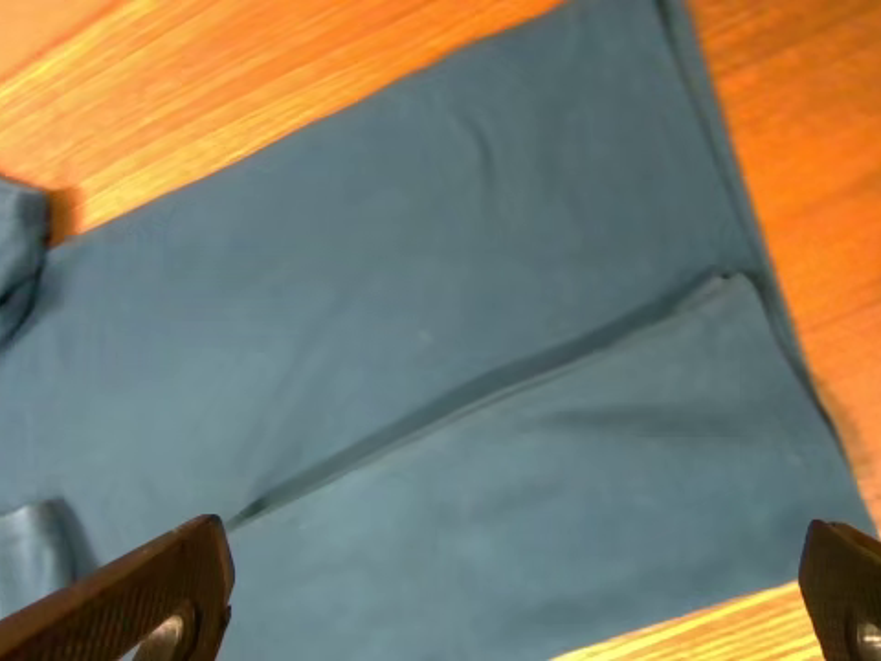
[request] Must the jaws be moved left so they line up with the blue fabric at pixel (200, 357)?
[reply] Yes.
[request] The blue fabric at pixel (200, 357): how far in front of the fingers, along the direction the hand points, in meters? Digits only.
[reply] 0.260
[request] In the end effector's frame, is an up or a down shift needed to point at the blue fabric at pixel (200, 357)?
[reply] down
